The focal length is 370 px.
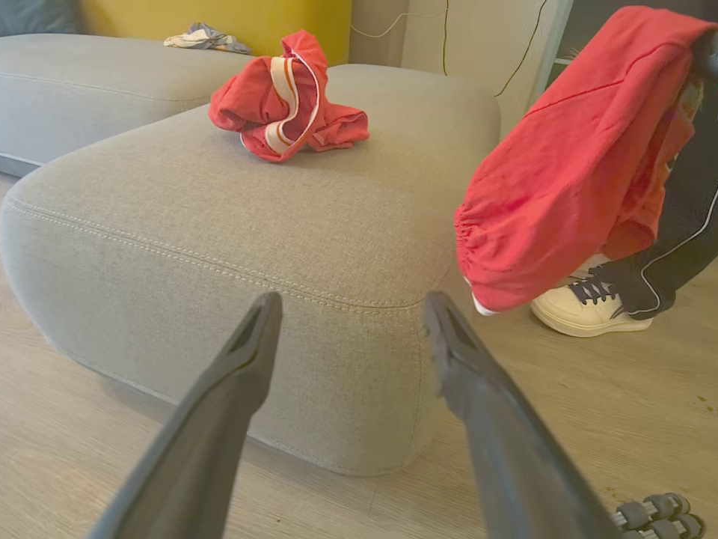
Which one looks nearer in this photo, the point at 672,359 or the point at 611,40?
the point at 611,40

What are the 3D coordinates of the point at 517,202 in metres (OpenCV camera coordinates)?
(0.108, -0.046, 0.248)

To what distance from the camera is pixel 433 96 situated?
0.78m

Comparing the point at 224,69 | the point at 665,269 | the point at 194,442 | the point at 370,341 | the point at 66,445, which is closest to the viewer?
the point at 194,442

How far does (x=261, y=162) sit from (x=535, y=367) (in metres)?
0.62

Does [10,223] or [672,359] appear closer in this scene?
[10,223]

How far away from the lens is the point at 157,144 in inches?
18.13

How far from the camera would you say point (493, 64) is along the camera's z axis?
1355 millimetres

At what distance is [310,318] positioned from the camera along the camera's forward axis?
1.037 feet

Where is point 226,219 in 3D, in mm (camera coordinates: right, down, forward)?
(-128, -48, 357)

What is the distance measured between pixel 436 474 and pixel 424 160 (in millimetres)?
445

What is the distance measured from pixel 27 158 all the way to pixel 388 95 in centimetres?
97.5

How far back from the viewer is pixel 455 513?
0.49m

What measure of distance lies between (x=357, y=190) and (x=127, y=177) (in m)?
0.25

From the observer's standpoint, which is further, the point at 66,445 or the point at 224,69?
the point at 224,69

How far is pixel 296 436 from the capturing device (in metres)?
0.39

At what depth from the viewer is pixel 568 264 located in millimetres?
237

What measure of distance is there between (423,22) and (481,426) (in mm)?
1636

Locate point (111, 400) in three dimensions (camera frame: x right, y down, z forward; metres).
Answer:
(-0.393, 0.209, 0.584)

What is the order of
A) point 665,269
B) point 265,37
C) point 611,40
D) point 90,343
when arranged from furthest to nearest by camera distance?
point 265,37 > point 665,269 > point 90,343 > point 611,40

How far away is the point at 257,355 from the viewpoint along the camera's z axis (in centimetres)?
8.6

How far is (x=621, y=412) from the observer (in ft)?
2.10

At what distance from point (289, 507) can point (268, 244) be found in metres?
0.37
